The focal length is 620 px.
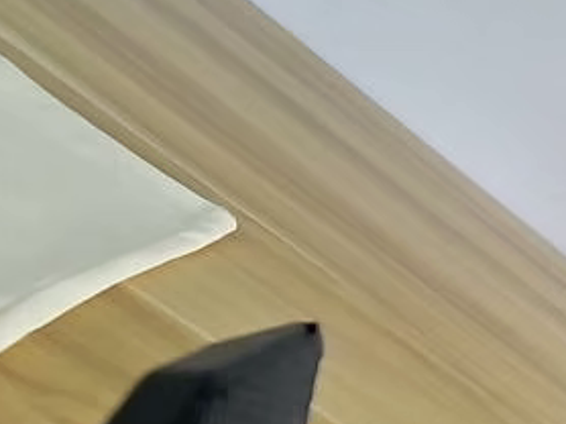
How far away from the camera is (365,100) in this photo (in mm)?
644

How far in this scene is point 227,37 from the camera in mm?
543

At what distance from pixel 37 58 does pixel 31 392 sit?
20.8cm

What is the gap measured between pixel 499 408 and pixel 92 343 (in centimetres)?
23.2

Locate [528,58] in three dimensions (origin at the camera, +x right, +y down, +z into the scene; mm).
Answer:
(229, -147, 570)

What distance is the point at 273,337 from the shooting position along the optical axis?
9.1cm

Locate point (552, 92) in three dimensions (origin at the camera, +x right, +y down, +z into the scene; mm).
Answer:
(258, -118, 576)

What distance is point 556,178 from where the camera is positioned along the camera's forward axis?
0.606 m

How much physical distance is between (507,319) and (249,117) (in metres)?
0.245

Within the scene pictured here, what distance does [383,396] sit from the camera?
30.6 cm

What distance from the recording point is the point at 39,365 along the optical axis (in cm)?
23.1

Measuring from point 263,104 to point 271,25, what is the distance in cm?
15.3

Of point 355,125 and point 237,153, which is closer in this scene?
point 237,153

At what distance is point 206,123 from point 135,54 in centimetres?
6.0

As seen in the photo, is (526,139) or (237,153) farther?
(526,139)

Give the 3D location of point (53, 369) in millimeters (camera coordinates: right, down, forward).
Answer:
(-77, 55, 231)

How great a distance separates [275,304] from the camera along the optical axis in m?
0.316

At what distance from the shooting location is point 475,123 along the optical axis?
60.8 cm

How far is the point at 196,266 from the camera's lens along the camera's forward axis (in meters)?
0.311

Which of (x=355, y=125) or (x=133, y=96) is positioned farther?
(x=355, y=125)

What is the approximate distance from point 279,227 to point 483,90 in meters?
0.324
